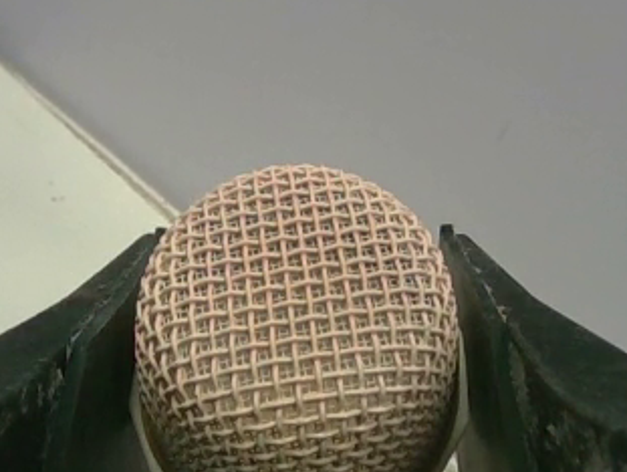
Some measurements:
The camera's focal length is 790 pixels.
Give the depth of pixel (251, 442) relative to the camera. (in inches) 3.9 inches.
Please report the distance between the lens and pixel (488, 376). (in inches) 3.3 inches.
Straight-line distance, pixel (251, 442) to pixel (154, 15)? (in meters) 0.668 meters.
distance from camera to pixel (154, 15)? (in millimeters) 713 millimeters.
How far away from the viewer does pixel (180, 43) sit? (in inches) 27.8 inches.
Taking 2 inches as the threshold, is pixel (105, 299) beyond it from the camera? Yes.
